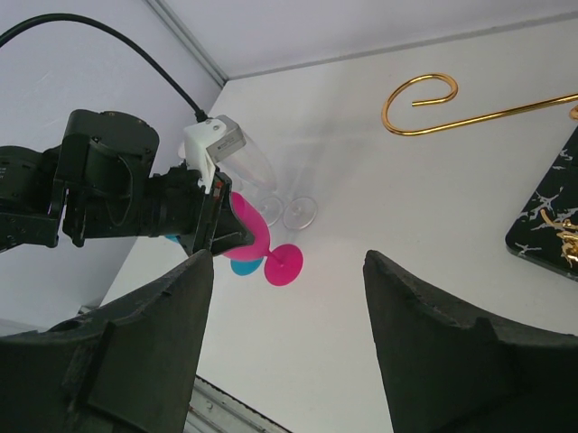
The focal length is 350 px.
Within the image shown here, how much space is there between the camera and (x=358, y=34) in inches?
29.77

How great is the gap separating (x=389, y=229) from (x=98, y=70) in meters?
0.741

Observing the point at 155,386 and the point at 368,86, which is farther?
the point at 368,86

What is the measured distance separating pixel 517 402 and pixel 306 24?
860 mm

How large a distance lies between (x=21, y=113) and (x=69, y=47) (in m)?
0.178

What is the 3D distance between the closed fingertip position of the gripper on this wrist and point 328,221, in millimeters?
446

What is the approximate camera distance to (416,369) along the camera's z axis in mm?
89

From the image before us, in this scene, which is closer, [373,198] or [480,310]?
[480,310]

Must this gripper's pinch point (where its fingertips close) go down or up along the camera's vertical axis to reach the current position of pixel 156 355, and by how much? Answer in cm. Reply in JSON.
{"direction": "down", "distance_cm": 1.7}

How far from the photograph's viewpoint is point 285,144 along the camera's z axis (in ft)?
2.449

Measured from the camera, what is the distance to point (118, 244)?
0.890m

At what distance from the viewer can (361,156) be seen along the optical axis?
623 millimetres

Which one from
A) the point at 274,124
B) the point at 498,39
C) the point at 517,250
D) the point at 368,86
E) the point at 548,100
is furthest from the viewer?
the point at 274,124

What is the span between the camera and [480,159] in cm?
50.6

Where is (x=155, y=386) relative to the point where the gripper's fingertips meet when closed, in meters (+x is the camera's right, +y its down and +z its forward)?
(-0.031, 0.025, -0.064)

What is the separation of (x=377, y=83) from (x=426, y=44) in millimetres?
119

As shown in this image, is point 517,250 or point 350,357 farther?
point 350,357

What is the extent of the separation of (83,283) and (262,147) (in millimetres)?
537

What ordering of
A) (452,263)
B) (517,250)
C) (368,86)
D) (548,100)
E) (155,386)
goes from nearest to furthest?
(155,386) < (517,250) < (452,263) < (548,100) < (368,86)

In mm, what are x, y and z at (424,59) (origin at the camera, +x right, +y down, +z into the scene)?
(251, -299, 664)

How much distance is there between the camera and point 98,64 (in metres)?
0.800

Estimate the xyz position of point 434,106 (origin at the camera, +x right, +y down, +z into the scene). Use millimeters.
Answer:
(242, -186, 595)

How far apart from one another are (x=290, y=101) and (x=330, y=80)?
0.102 m

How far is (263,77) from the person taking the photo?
3.052 feet

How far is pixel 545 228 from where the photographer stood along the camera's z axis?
40.4 centimetres

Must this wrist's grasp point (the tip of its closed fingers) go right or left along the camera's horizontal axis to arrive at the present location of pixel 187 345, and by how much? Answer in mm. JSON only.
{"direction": "left", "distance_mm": 31}

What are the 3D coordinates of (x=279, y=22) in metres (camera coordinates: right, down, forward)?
(-0.028, -0.445, 0.802)
